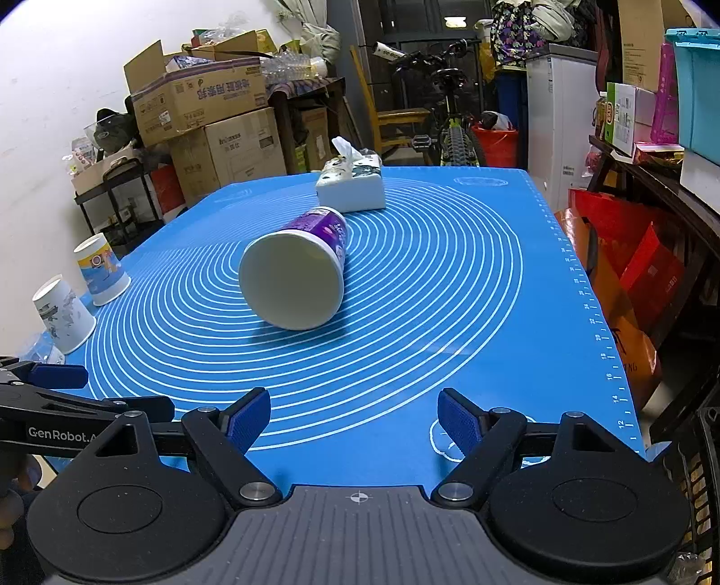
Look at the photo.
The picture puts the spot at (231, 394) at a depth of 8.6 in.
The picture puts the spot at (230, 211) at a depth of 21.6 in.
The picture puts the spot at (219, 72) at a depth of 34.4 in.
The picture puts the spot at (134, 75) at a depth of 29.1 in.
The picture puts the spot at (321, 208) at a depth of 12.5 in.
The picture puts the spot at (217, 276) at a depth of 14.2 in.
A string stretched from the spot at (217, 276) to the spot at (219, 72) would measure 39.7 in.
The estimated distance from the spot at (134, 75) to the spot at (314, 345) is 48.4 in.
